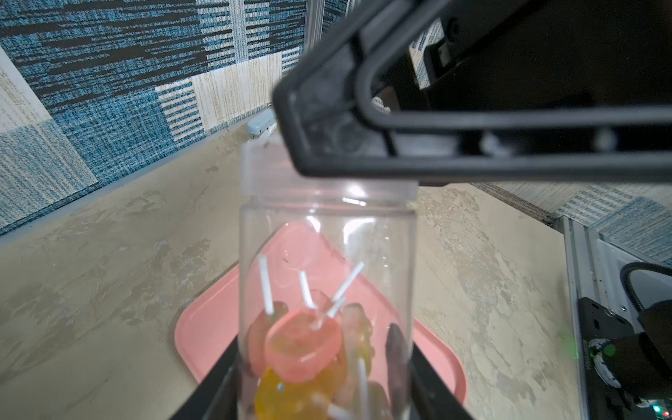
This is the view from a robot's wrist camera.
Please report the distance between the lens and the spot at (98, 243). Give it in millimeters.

329 millimetres.

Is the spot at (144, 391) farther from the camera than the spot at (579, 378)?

No.

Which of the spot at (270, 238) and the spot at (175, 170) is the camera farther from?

The spot at (175, 170).

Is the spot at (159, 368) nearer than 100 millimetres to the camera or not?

No.

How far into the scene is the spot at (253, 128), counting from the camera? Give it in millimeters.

476 millimetres.

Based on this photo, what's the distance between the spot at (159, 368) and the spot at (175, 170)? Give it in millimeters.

305 millimetres.

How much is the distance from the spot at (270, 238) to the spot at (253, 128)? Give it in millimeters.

457 millimetres.

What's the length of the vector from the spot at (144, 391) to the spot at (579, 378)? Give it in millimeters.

523 millimetres.

